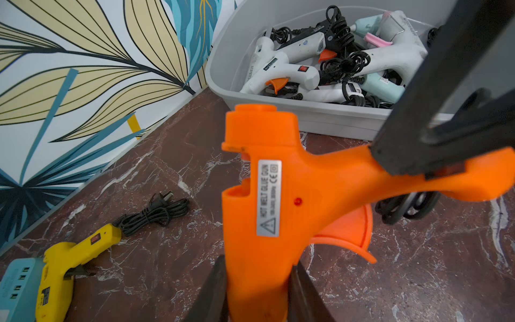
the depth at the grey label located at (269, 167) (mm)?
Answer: The depth is 66mm.
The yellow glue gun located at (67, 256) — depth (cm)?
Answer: It's about 27.7cm away.
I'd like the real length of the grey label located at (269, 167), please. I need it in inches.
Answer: Somewhere around 1.1in.
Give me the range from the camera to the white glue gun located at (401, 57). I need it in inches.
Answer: I'd estimate 11.6in.
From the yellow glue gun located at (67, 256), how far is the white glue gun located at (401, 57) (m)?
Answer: Estimated: 0.606m.
